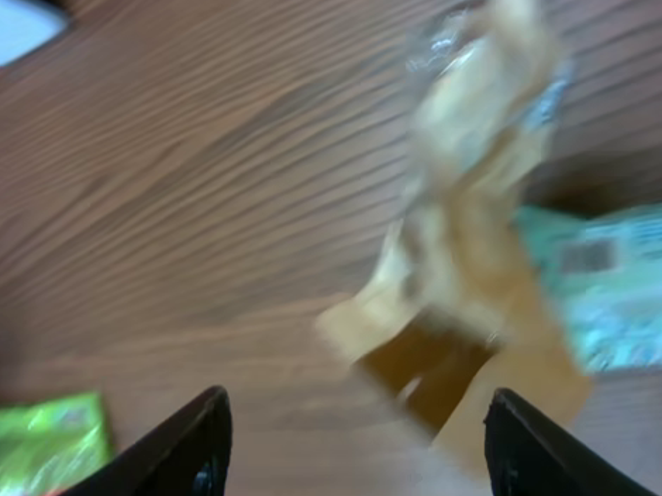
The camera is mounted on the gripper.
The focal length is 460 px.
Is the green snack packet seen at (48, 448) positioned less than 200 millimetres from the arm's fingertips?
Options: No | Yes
No

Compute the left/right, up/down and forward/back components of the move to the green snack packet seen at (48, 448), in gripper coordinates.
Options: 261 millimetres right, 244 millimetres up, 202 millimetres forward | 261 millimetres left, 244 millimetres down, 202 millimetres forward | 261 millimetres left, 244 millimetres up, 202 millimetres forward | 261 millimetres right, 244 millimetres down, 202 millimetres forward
261 millimetres left, 244 millimetres down, 202 millimetres forward

